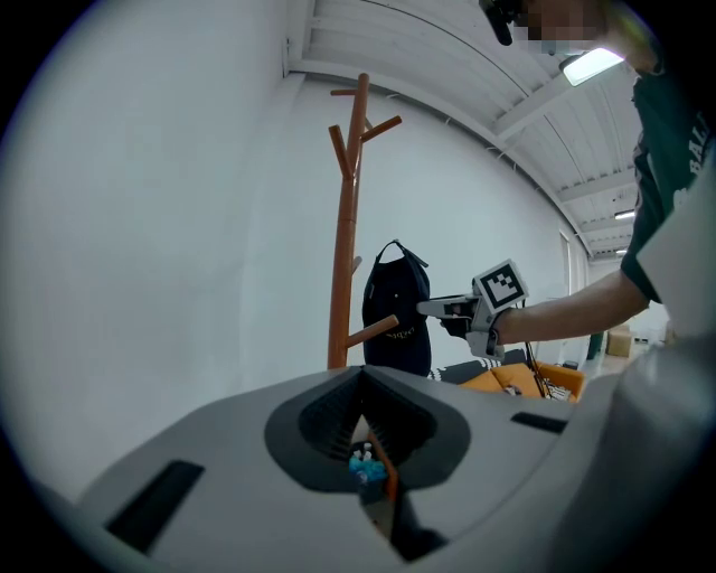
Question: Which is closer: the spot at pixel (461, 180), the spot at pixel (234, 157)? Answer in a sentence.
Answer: That would be the spot at pixel (234, 157).

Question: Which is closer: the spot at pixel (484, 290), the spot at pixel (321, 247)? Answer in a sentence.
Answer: That would be the spot at pixel (484, 290).

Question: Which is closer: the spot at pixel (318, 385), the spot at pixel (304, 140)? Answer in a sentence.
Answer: That would be the spot at pixel (318, 385).

